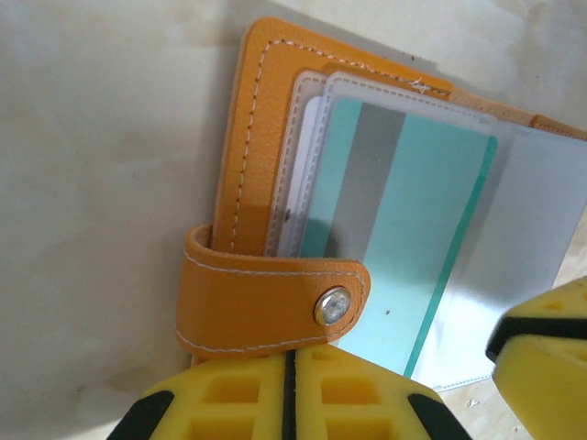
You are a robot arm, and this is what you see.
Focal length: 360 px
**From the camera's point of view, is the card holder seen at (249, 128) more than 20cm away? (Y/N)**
N

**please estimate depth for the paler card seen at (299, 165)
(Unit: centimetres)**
7.7cm

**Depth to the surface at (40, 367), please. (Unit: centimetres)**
7.1cm

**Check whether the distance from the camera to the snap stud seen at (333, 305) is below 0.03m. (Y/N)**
N

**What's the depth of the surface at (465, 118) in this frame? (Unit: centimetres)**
9.4cm

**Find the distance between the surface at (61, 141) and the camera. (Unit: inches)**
2.4in

